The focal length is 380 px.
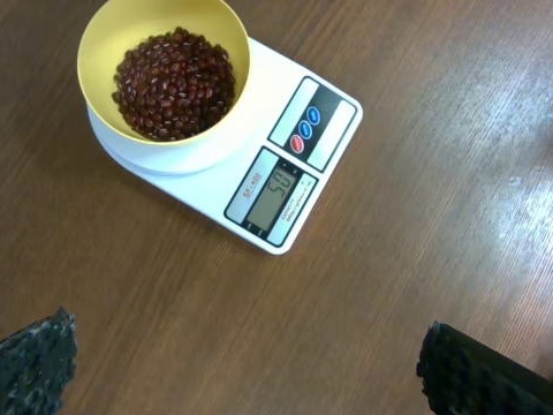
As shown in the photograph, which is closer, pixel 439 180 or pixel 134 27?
pixel 134 27

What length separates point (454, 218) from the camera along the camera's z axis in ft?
1.122

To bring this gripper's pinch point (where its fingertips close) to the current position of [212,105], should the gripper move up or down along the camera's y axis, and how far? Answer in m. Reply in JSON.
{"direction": "up", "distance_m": 0.113}

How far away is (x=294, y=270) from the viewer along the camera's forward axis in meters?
0.325

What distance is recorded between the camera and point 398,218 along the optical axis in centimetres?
33.8

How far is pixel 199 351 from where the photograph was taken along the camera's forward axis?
0.309 m

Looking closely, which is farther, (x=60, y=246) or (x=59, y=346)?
(x=60, y=246)

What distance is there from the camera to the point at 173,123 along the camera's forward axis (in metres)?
0.283

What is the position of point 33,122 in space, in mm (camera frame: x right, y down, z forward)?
(-220, -77, 324)

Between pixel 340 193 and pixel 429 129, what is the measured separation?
0.103m

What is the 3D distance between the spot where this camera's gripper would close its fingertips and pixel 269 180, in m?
0.225

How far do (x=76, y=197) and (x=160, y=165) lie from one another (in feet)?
0.303

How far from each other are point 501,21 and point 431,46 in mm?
76

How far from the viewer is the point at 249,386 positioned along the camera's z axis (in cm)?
30.8

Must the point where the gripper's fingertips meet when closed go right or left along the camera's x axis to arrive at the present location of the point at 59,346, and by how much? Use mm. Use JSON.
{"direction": "left", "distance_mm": 45}

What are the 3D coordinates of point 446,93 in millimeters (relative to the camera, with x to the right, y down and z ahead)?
(158, -106, 358)

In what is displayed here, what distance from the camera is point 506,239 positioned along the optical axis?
1.126 feet

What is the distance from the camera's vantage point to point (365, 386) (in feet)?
1.037

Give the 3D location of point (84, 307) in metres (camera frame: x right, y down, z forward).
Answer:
(-0.163, 0.084, 0.306)

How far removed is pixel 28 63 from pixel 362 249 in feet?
1.146

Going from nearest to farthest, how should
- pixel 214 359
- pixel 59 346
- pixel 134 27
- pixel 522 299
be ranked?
pixel 59 346, pixel 134 27, pixel 214 359, pixel 522 299

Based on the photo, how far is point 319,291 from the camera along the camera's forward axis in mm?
324

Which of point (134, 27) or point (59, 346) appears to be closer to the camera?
point (59, 346)

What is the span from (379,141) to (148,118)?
20.3 centimetres

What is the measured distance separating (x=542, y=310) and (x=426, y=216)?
12.8cm

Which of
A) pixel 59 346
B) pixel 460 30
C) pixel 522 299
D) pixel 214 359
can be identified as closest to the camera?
pixel 59 346

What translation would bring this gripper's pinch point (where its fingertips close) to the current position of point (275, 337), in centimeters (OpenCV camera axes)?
(0.6, 7.5, 22.1)
